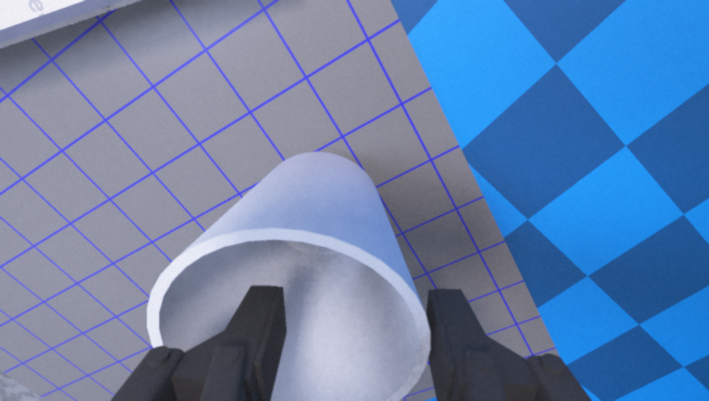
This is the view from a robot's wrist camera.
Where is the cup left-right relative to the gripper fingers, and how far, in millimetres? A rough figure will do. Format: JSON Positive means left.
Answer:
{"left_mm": 14}
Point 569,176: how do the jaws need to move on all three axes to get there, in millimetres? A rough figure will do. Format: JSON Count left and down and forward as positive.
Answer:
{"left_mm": -88, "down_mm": -19, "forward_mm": 60}
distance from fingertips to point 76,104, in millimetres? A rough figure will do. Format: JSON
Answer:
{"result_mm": 135}
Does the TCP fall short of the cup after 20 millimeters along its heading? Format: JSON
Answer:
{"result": true}
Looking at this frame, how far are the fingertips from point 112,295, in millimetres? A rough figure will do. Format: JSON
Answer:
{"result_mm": 153}
